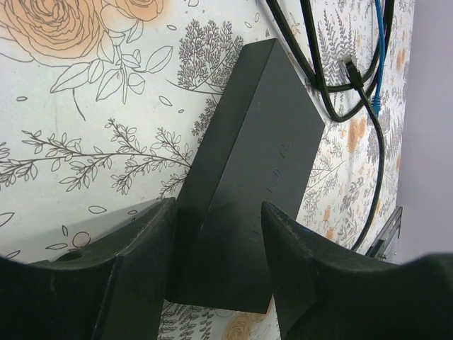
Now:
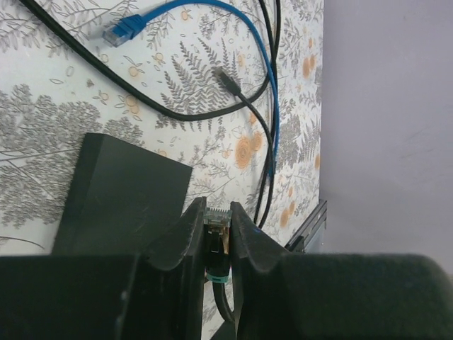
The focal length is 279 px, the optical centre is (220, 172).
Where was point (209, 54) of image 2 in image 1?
[340, 27]
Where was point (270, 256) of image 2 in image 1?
on the gripper
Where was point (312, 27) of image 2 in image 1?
[406, 19]
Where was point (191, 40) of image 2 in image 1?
[331, 10]
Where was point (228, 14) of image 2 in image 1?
out of view
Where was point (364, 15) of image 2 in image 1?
out of view
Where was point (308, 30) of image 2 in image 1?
[403, 22]
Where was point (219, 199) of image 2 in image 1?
[333, 180]
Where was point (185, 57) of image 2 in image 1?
[325, 26]
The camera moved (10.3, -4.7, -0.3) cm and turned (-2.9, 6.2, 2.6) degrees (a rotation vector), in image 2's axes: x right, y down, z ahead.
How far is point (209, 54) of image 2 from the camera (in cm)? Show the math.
Same point in image 1: (340, 27)
Lens distortion: small
Without the rotation = (340, 27) rotated by (2.9, -6.2, -2.6) degrees = (302, 10)
Parallax in x = 302 - 209 = 93 px
Pixels from centre = 302 - 220 = 82 px
Depth = (focal length * move right - pixels from centre * move ahead) / parallax = (279 * 10.3 - 82 * (-0.3)) / 93 = (2873.7 - (-24.6)) / 93 = 2898.3 / 93 = 31.2 cm
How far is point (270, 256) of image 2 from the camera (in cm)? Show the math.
Same point in image 1: it moves with the camera, so can't triangulate
Depth ~ 7.5 cm
